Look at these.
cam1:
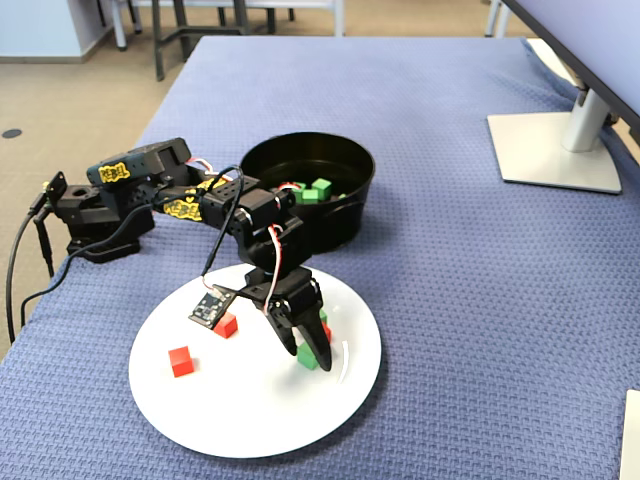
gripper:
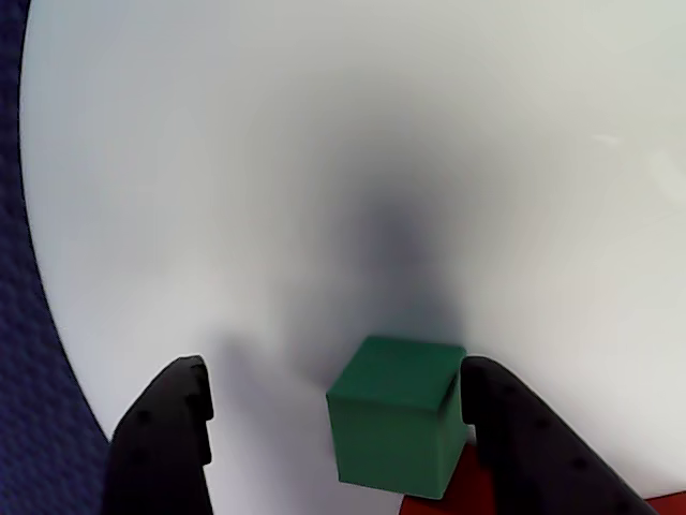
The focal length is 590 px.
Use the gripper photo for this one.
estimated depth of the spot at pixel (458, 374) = 10.5 centimetres
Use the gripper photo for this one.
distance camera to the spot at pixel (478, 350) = 10.9 centimetres
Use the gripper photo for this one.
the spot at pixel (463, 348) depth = 11.0 centimetres
